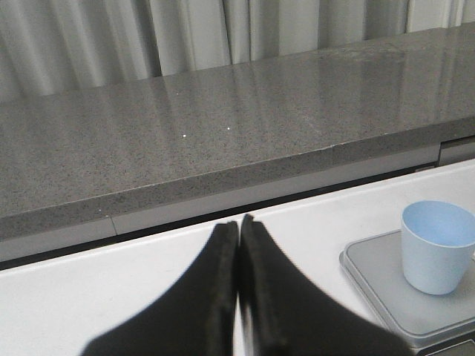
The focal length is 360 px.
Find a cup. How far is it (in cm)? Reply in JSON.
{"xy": [439, 249], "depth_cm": 35.6}
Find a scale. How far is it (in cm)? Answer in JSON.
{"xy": [379, 285], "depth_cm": 42.3}
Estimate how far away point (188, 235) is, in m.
0.590
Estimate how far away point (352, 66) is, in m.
0.971
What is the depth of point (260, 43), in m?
1.149
